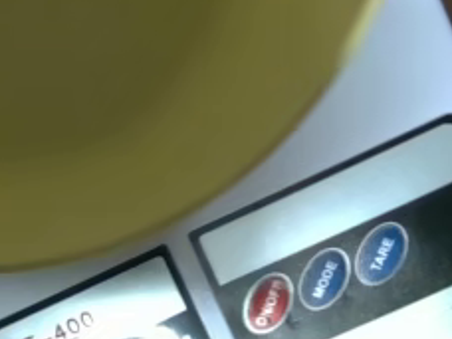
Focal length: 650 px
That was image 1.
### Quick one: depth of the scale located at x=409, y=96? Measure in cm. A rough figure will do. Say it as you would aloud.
Sixteen centimetres

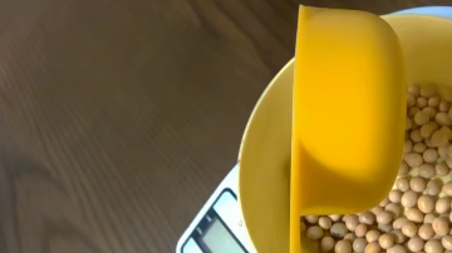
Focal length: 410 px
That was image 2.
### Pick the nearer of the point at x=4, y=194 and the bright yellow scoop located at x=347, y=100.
The bright yellow scoop located at x=347, y=100

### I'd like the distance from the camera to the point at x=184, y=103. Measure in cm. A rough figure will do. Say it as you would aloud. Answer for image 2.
Thirty-three centimetres

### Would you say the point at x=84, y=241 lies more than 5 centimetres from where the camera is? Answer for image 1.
Yes

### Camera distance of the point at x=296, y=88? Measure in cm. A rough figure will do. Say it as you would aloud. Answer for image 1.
Ten centimetres

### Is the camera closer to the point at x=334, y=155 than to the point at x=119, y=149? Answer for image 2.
Yes

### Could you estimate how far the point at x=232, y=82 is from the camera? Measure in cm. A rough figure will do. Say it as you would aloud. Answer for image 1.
Twelve centimetres

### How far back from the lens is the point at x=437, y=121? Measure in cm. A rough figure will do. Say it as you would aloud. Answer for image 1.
Sixteen centimetres

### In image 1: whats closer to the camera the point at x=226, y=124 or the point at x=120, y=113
The point at x=226, y=124

